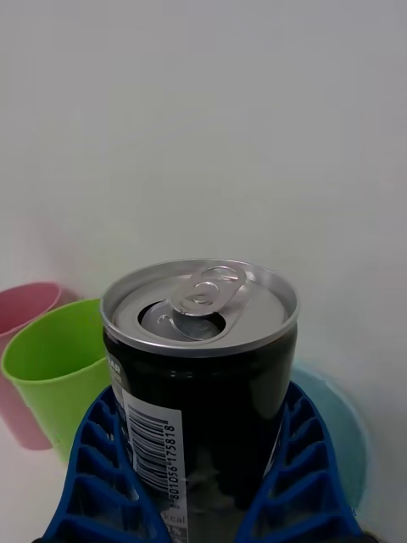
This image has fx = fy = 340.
Q1. What is the distance between the camera and the surface at 298,133?
A1. About 8.5 inches.

Q2. Length of the straight line joining the surface at 115,191 and the surface at 298,133?
A2. About 8.0 inches.

Q3. What's the depth of the surface at 174,129 in this frame?
A3. About 10.8 inches.

